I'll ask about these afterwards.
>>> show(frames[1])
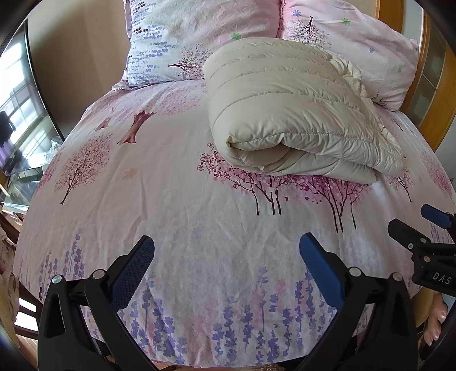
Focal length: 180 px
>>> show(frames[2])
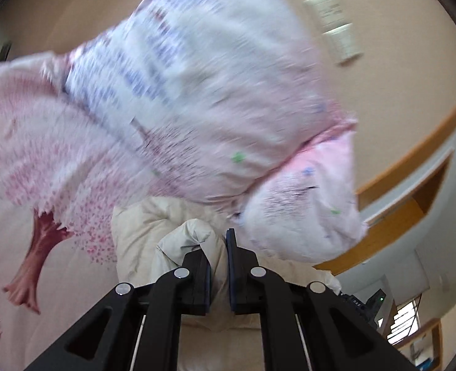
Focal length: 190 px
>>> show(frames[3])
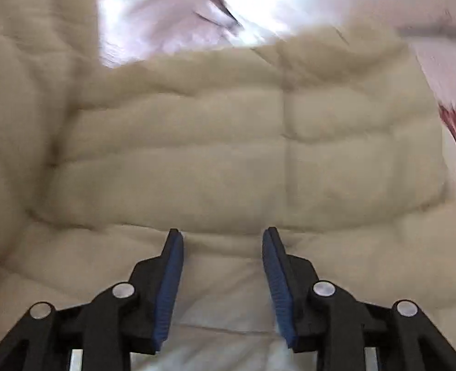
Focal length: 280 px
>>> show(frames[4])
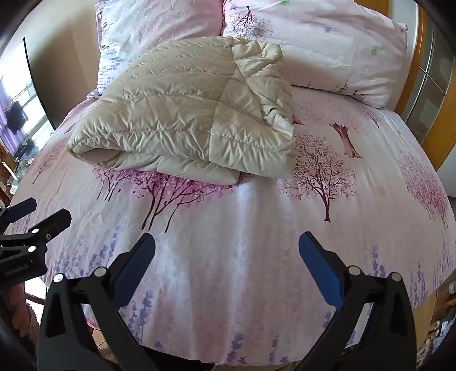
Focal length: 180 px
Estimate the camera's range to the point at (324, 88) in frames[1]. Approximately 141 millimeters.
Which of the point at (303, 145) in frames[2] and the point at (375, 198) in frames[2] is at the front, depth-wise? Should be the point at (303, 145) in frames[2].
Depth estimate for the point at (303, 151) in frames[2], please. Maybe 408 millimeters.
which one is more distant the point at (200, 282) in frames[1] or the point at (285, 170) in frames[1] It would be the point at (285, 170) in frames[1].
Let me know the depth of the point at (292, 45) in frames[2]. 232 millimeters, roughly.
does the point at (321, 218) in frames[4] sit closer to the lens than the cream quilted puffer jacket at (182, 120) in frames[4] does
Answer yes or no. No
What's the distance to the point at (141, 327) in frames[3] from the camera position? 65 millimeters or so.
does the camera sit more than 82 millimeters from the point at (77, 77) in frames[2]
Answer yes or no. Yes
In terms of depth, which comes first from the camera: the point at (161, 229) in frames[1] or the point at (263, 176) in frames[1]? The point at (161, 229) in frames[1], it seems.
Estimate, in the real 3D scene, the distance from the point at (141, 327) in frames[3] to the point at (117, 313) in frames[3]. They're about 7 millimeters apart.
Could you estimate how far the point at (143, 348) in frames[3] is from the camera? Close to 63 millimeters.
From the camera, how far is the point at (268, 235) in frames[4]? About 176 millimeters from the camera.
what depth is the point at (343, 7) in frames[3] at Looks like 300 millimeters.
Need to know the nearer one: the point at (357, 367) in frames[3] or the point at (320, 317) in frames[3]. Pretty sure it's the point at (357, 367) in frames[3].
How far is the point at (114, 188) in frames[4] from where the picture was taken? It's about 220 millimeters away.
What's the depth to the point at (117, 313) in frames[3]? 65 millimeters.
